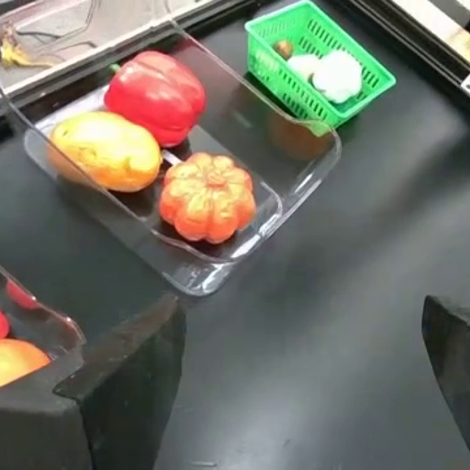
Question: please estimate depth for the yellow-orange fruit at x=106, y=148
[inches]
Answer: Approx. 13in.

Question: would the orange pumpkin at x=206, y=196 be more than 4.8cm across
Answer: Yes.

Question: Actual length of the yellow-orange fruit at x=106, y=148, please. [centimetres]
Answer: Approx. 8cm.

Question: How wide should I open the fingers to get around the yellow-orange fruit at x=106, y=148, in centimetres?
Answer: Approx. 6cm.

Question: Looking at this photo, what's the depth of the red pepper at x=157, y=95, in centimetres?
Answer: Approx. 37cm.

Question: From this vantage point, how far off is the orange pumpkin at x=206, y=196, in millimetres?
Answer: Approx. 344mm.

